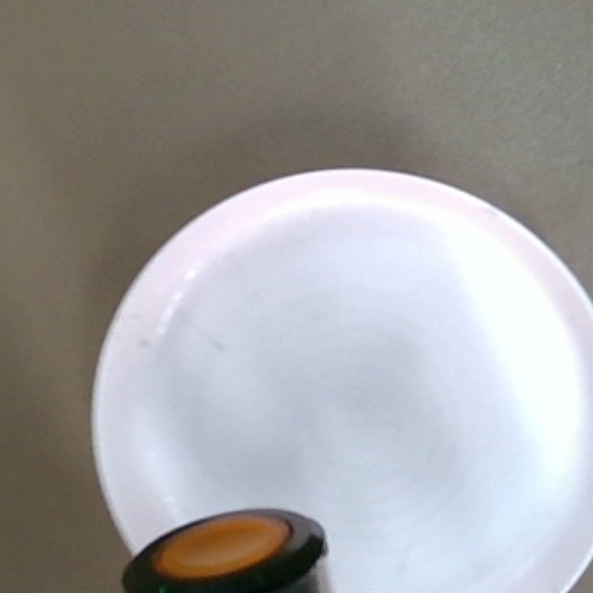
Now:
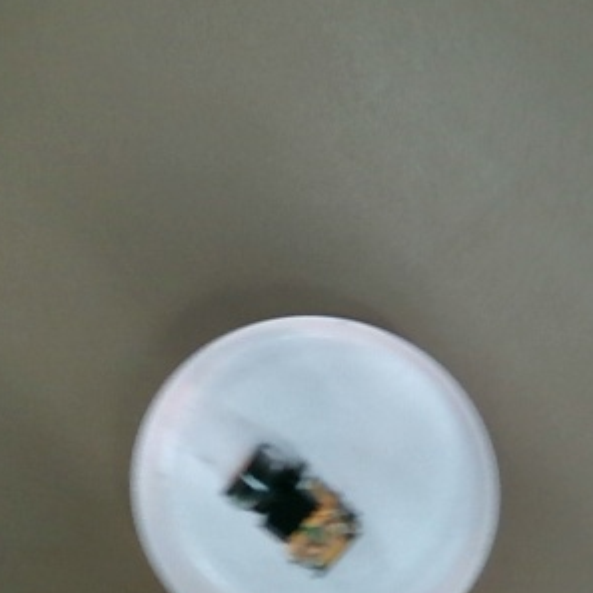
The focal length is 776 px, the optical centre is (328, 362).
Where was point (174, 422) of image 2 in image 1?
[190, 274]
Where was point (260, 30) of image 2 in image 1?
out of view
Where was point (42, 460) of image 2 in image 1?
out of view
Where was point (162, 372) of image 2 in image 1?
[195, 198]
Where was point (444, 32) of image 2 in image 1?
out of view
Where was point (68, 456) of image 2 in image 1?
[24, 273]
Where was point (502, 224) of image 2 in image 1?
out of view
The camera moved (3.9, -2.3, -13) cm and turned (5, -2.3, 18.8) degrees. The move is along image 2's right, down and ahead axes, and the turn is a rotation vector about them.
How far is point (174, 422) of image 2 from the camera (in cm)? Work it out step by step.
Same point in image 1: (190, 274)
Lens distortion: small
With the camera's turn undone = (190, 274) rotated by (-5, 2.3, -18.8) degrees = (212, 385)
Shift in x = 212 - 174 = 38 px
Pixels from centre = 212 - 328 = -116 px
Depth = (focal length * move right - pixels from centre * move ahead) / shift = (776 * 3.9 - (-116) * (-13)) / 38 = (3026.4 - 1508) / 38 = 1518.4 / 38 = 40.0 cm
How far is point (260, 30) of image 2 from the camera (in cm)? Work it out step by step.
Same point in image 1: out of view, so can't triangulate
Estimated depth ~ 37.6 cm
